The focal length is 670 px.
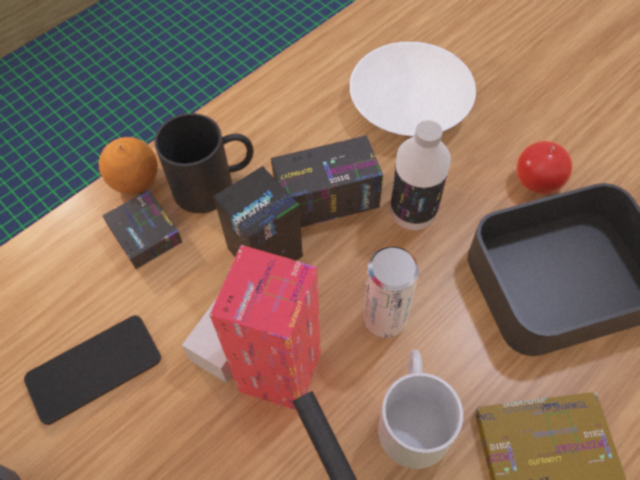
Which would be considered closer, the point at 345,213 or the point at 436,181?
the point at 436,181

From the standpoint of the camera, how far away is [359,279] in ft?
2.744

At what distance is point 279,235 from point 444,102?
36.3cm

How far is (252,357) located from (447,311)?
281 millimetres

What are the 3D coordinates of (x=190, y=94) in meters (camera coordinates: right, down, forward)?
(-0.407, -0.458, 2.096)

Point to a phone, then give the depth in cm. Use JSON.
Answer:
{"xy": [91, 369], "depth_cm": 77.4}

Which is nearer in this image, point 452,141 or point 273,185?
point 273,185

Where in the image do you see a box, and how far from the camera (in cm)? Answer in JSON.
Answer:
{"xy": [260, 216], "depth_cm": 74.1}

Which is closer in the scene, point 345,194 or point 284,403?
point 284,403

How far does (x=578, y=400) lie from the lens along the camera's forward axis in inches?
28.88

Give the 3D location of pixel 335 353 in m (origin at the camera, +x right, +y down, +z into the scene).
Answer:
(0.018, 0.134, 0.787)

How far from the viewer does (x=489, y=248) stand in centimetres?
85.2

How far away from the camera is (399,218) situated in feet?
2.834

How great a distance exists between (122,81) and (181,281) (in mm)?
1477

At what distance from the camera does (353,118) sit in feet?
3.180

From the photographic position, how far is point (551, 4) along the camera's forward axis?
3.557 feet

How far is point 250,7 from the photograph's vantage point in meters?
2.294

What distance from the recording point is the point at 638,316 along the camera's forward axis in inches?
30.04

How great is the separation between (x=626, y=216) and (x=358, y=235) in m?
0.336
